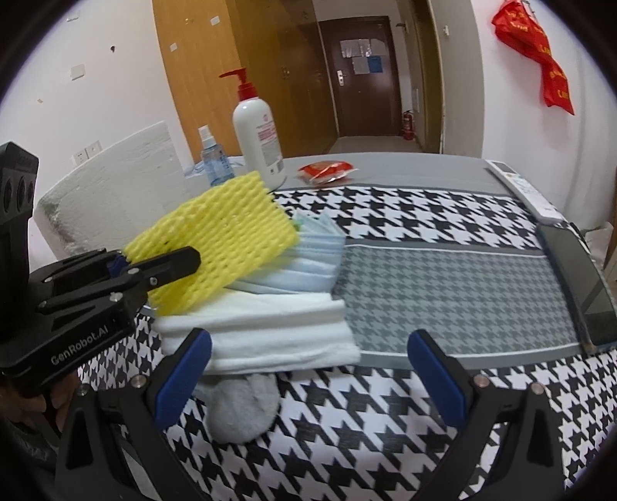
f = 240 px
Report the point-to-point distance between the folded white cloth at column 262, row 328 and the point at column 285, row 142. -> 177.0 centimeters
What's the range from the camera to the folded white cloth at column 262, row 328? -> 12.4 centimeters
What distance separates the point at column 136, row 161 from the camera? -> 17.7 centimeters
Roughly how far is the counter at column 463, row 293 from the point at column 136, row 161 in the actual scene? -> 32.0 centimeters
Say the depth of the point at column 423, row 406. -> 10.3 centimeters
please estimate depth for the counter at column 463, row 293 -> 15.2 centimeters
